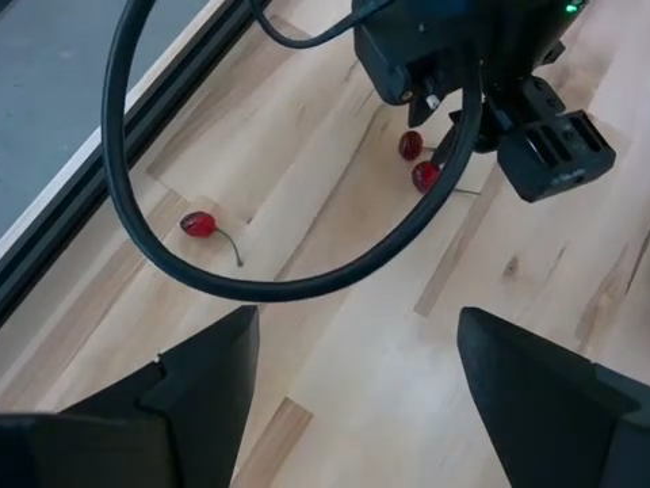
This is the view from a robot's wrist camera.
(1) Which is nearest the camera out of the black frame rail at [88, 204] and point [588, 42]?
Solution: black frame rail at [88, 204]
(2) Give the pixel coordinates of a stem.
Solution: [236, 247]
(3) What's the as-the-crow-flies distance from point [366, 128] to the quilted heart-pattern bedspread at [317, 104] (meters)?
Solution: Not in the image
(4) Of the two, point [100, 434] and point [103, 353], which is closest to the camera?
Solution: point [100, 434]
